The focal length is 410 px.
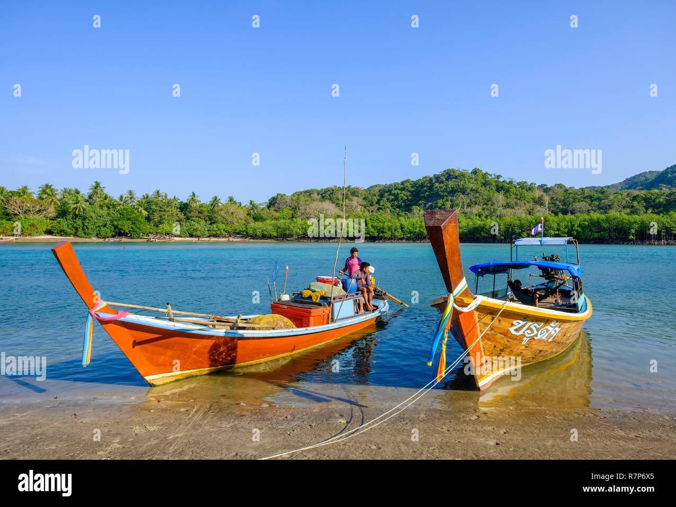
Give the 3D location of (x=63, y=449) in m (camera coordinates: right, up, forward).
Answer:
(-4.05, -2.90, 6.00)

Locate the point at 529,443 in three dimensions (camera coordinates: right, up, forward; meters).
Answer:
(2.92, -2.91, 6.25)

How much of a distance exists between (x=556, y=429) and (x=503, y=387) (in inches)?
84.9

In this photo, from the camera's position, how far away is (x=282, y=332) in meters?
10.2

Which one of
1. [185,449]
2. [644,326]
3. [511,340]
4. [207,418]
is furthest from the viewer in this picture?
[644,326]

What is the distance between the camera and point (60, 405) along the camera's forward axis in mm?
7930

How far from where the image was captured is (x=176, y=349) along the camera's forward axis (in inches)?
342

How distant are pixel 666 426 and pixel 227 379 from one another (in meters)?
8.53

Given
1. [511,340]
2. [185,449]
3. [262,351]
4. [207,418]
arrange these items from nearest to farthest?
[185,449] → [207,418] → [511,340] → [262,351]

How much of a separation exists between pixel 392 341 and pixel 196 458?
8.99 metres

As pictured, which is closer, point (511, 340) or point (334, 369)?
point (511, 340)

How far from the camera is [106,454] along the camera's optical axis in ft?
19.1

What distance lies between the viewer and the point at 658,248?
255 ft

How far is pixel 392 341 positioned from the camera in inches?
545

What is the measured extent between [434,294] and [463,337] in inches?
703

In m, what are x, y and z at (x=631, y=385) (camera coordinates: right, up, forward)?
(6.71, -3.02, 9.36)

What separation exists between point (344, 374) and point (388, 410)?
8.77 feet

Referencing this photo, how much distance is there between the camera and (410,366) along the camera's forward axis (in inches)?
434

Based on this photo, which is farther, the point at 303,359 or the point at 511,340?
the point at 303,359

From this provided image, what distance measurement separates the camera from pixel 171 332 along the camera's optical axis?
827cm

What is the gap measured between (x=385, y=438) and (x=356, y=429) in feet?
1.96

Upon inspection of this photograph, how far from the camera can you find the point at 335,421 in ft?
23.5
